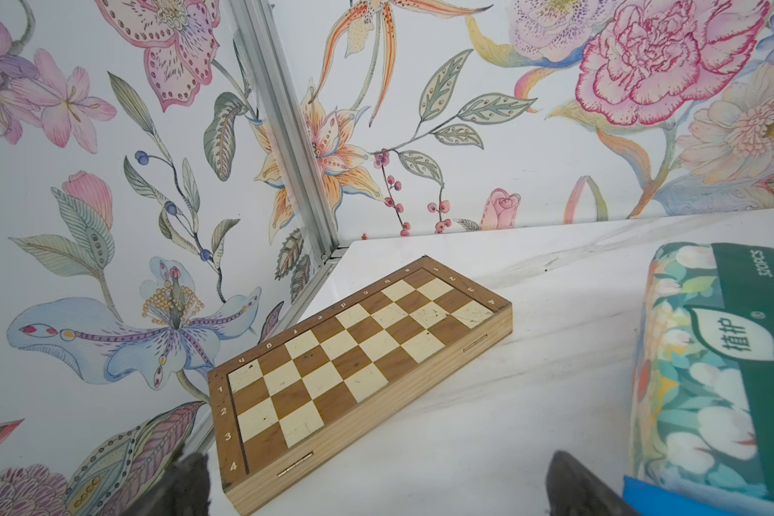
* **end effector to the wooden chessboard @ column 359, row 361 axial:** 14.7 cm
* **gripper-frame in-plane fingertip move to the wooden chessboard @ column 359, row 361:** 1.5 cm left, then 8.5 cm down
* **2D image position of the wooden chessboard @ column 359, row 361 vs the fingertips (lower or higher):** higher
